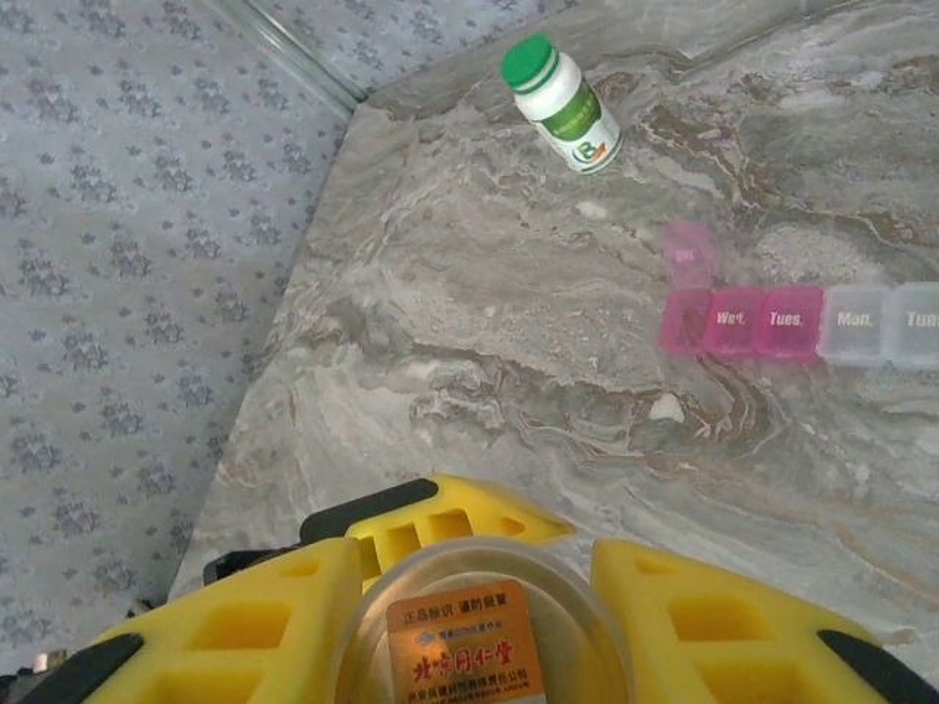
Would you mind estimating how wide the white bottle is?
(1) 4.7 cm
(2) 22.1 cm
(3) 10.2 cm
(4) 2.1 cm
(1) 4.7 cm
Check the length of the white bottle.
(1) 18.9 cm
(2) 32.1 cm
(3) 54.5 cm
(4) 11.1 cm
(4) 11.1 cm
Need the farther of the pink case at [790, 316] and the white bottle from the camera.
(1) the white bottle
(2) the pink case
(1) the white bottle
